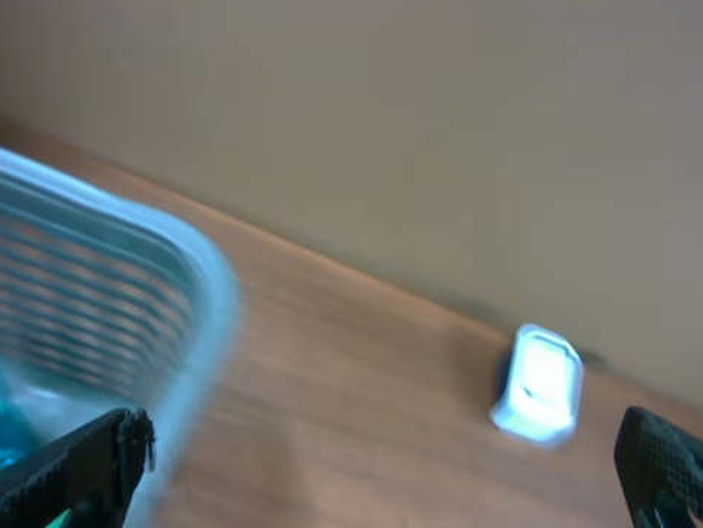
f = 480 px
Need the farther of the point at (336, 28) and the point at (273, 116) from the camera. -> the point at (273, 116)
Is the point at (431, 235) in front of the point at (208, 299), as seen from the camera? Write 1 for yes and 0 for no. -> 0
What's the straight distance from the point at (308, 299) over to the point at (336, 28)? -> approx. 340mm
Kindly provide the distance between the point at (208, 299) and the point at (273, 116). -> approx. 342mm
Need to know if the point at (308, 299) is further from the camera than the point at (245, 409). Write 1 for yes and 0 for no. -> 1
